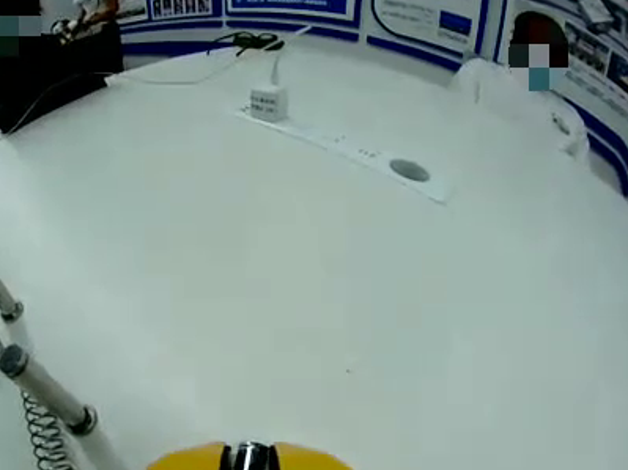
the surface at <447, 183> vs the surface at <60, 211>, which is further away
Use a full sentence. Of the surface at <447, 183> and the surface at <60, 211>, the camera is farther from the surface at <447, 183>.
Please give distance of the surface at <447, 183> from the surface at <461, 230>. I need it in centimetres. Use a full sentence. The distance of the surface at <447, 183> from the surface at <461, 230> is about 7.5 centimetres.
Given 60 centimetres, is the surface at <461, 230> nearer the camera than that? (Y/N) Y
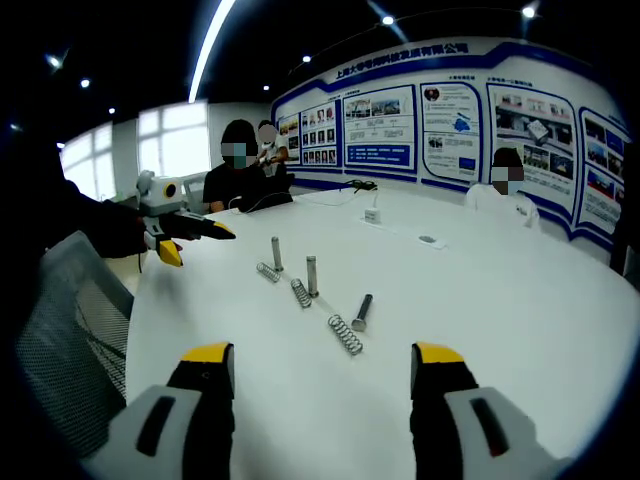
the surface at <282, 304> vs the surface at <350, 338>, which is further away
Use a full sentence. Of the surface at <282, 304> and the surface at <350, 338>, the camera is farther from the surface at <282, 304>.
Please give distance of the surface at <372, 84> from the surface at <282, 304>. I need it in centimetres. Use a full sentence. The distance of the surface at <372, 84> from the surface at <282, 304> is about 281.1 centimetres.
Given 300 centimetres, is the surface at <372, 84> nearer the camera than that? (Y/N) Y
